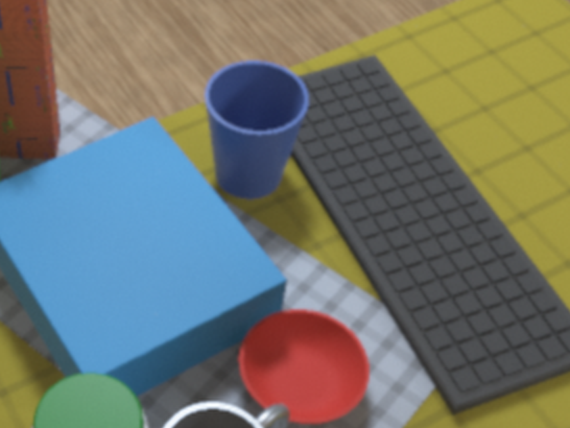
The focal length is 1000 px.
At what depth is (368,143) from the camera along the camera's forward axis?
0.920 meters

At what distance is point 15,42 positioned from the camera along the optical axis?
77.5 cm

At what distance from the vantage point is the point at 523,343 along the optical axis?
2.630 ft

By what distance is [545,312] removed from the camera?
0.825 m

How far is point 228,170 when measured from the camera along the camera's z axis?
2.803 feet

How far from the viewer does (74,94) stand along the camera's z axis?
1927mm

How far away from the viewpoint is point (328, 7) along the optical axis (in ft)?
7.072

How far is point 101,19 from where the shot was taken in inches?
81.46

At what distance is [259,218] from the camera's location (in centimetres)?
87.2
